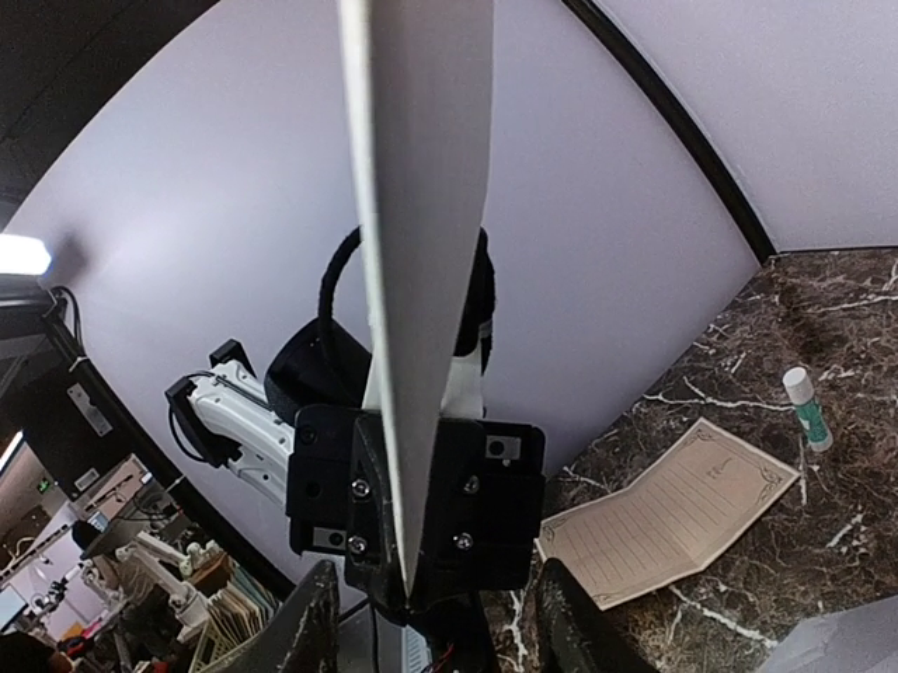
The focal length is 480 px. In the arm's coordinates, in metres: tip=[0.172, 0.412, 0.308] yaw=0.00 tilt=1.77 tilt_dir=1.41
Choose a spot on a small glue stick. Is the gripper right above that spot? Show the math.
Small glue stick: pixel (800, 386)
Where the gripper would land: below the picture
Gap right in the picture ≈ 0.216 m
Gap up in the picture ≈ 0.232 m
Picture right, in the arm's axes = (cos(yaw), sin(yaw)) = (cos(0.00), sin(0.00)) = (1.000, 0.000)
Picture up, in the arm's axes = (-sin(yaw), cos(yaw)) = (0.000, 1.000)
Move = gap right × picture right + gap up × picture up = 0.216 × (1.000, 0.000) + 0.232 × (0.000, 1.000) = (0.216, 0.232) m
New position = tip + move = (0.172, 0.412) + (0.216, 0.232) = (0.388, 0.644) m
Length of the move = √(0.216² + 0.232²) = 0.317 m
Lined up (within 0.02 m)? 0.317 ≥ 0.02, so no
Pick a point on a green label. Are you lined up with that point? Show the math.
Green label: pixel (808, 412)
Where the gripper would land: below the picture
Gap right in the picture ≈ 0.214 m
Gap up in the picture ≈ 0.231 m
Picture right, in the arm's axes = (cos(yaw), sin(yaw)) = (cos(0.00), sin(0.00)) = (1.000, 0.000)
Picture up, in the arm's axes = (-sin(yaw), cos(yaw)) = (0.000, 1.000)
Move = gap right × picture right + gap up × picture up = 0.214 × (1.000, 0.000) + 0.231 × (0.000, 1.000) = (0.214, 0.231) m
New position = tip + move = (0.172, 0.412) + (0.214, 0.231) = (0.386, 0.643) m
Length of the move = √(0.214² + 0.231²) = 0.315 m
Lined up (within 0.02 m)? 0.315 ≥ 0.02, so no
